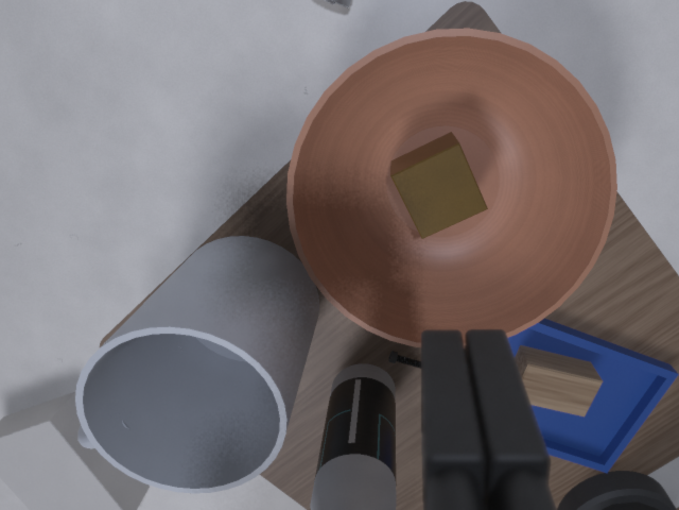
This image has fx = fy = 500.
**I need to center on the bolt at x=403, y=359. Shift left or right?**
Pretty sure it's left.

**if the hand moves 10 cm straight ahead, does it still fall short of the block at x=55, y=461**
Yes

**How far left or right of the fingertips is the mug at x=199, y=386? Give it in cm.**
I'd say 13.6 cm left.

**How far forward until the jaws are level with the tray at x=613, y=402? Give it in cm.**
Around 20.4 cm to go.

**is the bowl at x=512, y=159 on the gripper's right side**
Yes

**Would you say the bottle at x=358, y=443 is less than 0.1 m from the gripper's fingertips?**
No

